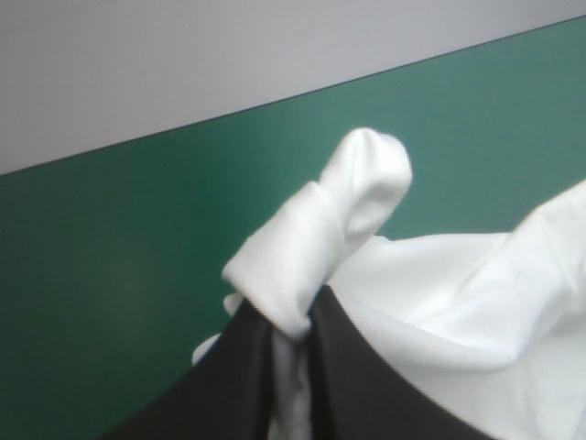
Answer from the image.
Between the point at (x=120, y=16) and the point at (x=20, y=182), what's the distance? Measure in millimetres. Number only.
278
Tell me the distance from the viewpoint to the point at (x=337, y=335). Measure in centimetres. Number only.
8.9
